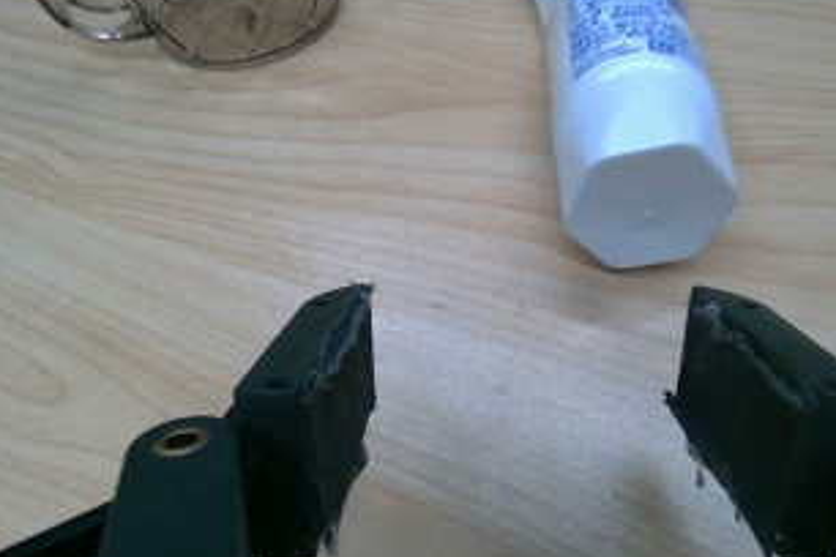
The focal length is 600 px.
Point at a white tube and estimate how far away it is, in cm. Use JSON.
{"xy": [648, 181], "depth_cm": 12.1}
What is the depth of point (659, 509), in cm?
11.6
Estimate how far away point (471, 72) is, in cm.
19.7
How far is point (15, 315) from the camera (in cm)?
15.5
